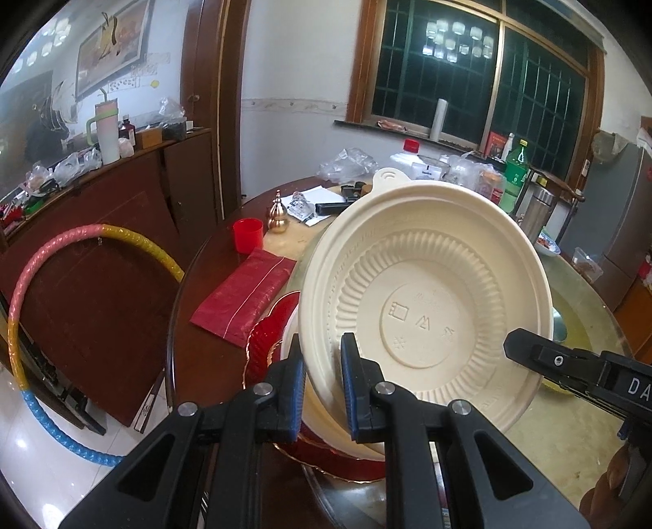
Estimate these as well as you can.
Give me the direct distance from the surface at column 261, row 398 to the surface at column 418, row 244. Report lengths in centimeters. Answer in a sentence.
The surface at column 261, row 398 and the surface at column 418, row 244 sit about 12.3 centimeters from each other.

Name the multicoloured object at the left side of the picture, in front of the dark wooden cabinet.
It is a hoop, like a hula hoop.

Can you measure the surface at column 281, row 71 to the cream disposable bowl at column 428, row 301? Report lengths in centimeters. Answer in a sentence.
The straight-line distance between the surface at column 281, row 71 and the cream disposable bowl at column 428, row 301 is 179.2 centimeters.

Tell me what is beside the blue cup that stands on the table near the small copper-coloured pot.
The cup near the copper-coloured pot is red, not blue, and a folded red cloth lies beside it.

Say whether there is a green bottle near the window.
Yes, there is.

